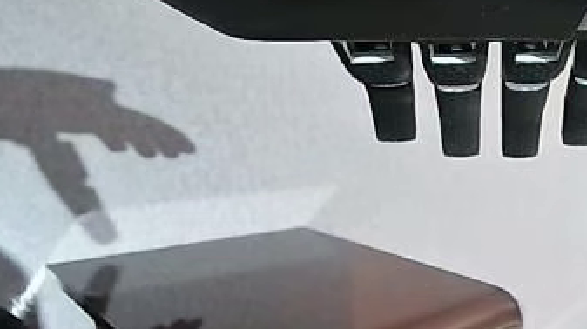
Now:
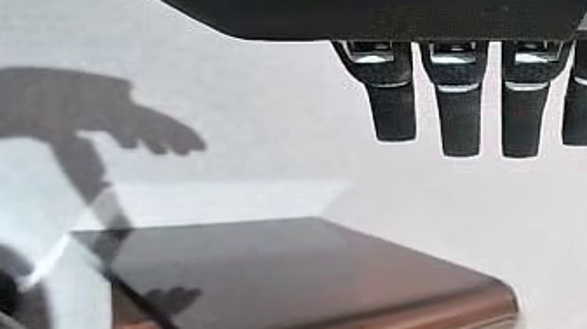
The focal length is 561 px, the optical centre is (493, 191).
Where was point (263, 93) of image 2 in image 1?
[241, 104]
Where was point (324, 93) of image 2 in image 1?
[305, 99]
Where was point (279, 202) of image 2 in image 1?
[266, 215]
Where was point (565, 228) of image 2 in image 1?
[557, 217]
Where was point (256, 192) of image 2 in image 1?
[242, 207]
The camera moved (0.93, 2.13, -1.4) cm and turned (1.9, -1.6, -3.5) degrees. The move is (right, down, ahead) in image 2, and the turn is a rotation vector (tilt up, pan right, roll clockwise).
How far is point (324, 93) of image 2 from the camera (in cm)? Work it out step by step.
Match in image 1: (305, 99)
Lens distortion: small
Corrected for the turn = (305, 99) rotated by (-1.9, 1.6, 3.5) degrees = (328, 108)
Disparity in y = 108 - 93 = 15 px
Pixels from centre = 108 - 191 = -83 px
Depth = (focal length × move down - pixels from centre × move ahead) / disparity = (561 × 2.13 - (-83) × (-1.4)) / 15 = (1194.93 - 116.2) / 15 = 1078.73 / 15 = 71.9 cm
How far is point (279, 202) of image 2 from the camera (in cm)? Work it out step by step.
Match in image 1: (266, 215)
Lens distortion: small
Corrected for the turn = (266, 215) rotated by (-1.9, 1.6, 3.5) degrees = (282, 220)
Disparity in y = 220 - 202 = 18 px
Pixels from centre = 220 - 191 = 29 px
Depth = (focal length × move down - pixels from centre × move ahead) / disparity = (561 × 2.13 - 29 × (-1.4)) / 18 = (1194.93 - (-40.6)) / 18 = 1235.53 / 18 = 68.6 cm
